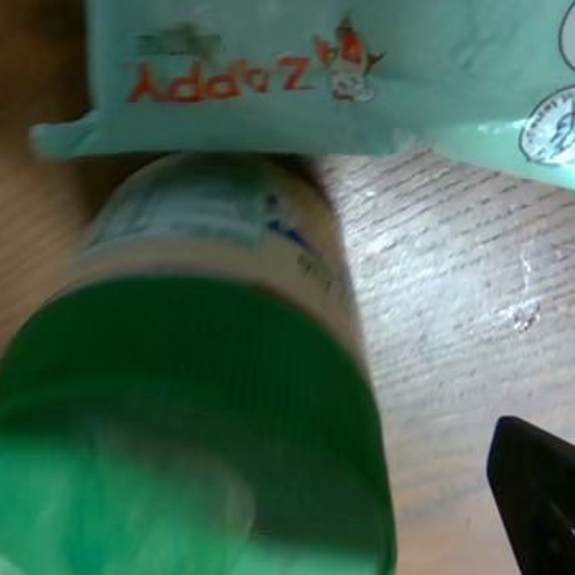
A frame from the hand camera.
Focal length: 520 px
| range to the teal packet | 8.4 centimeters |
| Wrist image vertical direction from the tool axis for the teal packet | up |
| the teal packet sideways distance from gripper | right 5.6 centimeters |
